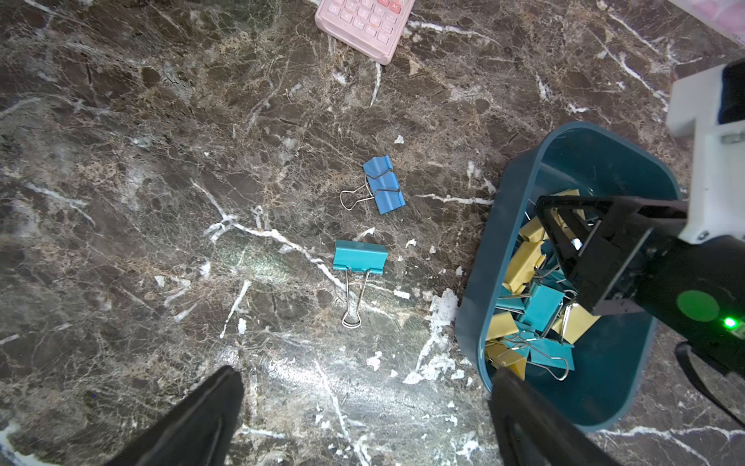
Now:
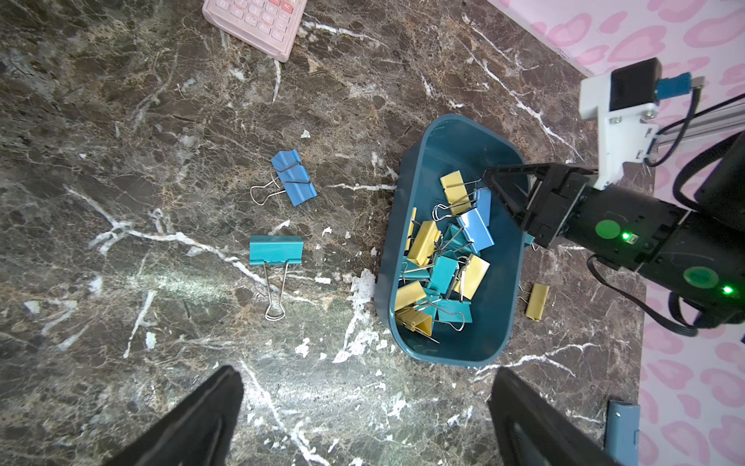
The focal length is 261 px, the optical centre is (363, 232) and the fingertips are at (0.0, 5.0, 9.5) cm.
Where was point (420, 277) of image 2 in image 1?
[512, 307]
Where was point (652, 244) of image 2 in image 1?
out of view
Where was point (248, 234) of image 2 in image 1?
[334, 238]
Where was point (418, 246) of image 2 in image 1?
[514, 269]
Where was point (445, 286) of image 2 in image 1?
[543, 322]
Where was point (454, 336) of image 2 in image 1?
[548, 383]
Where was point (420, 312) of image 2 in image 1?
[512, 351]
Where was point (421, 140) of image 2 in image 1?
[535, 151]
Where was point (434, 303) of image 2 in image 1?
[529, 341]
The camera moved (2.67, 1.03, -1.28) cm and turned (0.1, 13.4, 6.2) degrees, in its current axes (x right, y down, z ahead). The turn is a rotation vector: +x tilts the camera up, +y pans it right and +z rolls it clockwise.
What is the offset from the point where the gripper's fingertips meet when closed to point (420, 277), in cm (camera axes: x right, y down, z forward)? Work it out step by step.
Same point in image 1: (512, 307)
Lens distortion: small
Without the rotation = (512, 307) rotated by (-0.1, -13.4, -6.2) degrees = (446, 288)
Disparity in x = 446 - 420 = 26 px
Pixels from centre = 446 - 363 = 83 px
Depth = (focal length * move right - pixels from centre * move ahead) / disparity = (261 * 2.67 - 83 * (-1.28)) / 26 = (696.87 - (-106.24)) / 26 = 803.11 / 26 = 30.9 cm
Right of the camera ~ 6.7 cm
Down from the camera ~ 5.0 cm
From the fingertips = (right, down, depth) - fingertips = (6.7, 5.0, 30.9) - (0.0, 5.0, 9.5) = (6.7, 0.0, 21.4) cm
Would the fingertips close on that exact spot? no
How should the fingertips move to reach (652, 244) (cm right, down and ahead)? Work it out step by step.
Same point in image 1: out of view, so can't triangulate
Depth by eye ~ 19.5 cm
Right of the camera = (x - centre x) * depth / focal length = (652 - 363) * 19.5 / 261 = 21.6 cm
Down from the camera = (y - centre y) * depth / focal length = (244 - 232) * 19.5 / 261 = 0.9 cm
From the fingertips = (right, down, depth) - fingertips = (21.6, 0.9, 19.5) - (0.0, 5.0, 9.5) = (21.6, -4.1, 10.0) cm
Would the fingertips close on that exact spot? no
